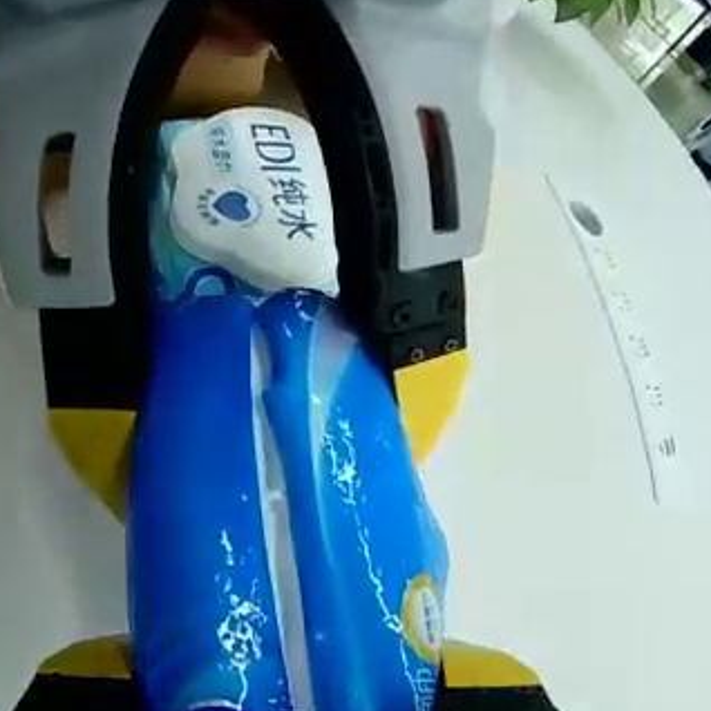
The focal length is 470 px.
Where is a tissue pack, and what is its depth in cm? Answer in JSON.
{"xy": [285, 542], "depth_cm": 8.0}
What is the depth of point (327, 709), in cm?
6.8
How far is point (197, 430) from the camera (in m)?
0.089
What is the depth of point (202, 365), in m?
0.094
